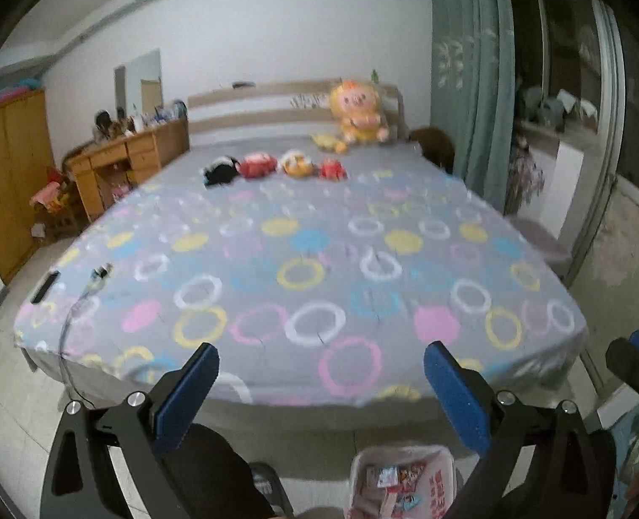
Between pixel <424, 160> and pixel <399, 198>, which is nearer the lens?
Looks like pixel <399, 198>.
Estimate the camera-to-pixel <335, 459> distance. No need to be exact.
59 cm.
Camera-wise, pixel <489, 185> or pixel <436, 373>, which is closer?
Closer: pixel <436, 373>
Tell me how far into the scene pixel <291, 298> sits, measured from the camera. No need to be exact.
Roughly 51 cm.
